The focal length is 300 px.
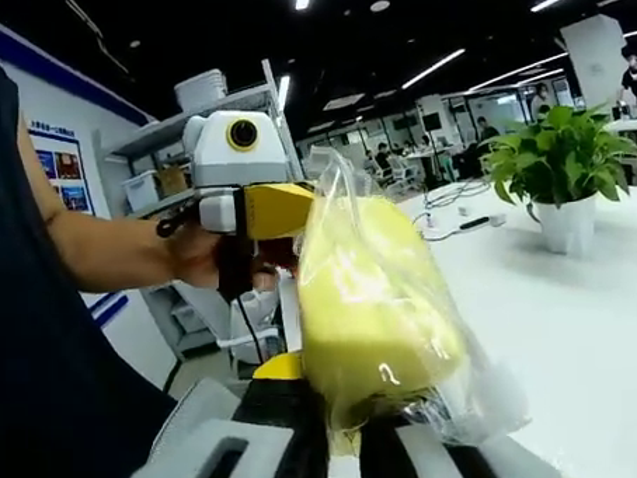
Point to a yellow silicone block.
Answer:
(364, 309)

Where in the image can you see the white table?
(622, 337)

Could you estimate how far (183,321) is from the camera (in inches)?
94.95

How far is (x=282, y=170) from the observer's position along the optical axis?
0.24m

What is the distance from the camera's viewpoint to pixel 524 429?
22.2 centimetres

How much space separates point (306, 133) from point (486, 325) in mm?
5884

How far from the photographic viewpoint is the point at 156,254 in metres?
0.27

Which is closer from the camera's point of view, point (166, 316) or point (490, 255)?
point (490, 255)

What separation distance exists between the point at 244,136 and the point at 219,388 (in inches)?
11.45

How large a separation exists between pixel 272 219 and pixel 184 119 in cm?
217.0

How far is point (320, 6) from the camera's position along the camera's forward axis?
2378mm

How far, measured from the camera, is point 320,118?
18.508 feet

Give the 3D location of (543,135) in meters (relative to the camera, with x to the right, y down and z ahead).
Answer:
(0.424, -0.192, 0.415)

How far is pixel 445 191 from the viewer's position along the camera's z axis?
154.9 cm

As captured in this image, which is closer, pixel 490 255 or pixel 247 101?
pixel 490 255

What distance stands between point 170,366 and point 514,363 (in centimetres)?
261.1

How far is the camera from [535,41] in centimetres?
342.6

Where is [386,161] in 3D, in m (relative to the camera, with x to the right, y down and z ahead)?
(1.352, -1.543, 5.670)

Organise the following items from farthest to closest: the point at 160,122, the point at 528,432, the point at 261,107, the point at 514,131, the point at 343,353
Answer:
the point at 261,107 > the point at 160,122 > the point at 514,131 > the point at 528,432 > the point at 343,353
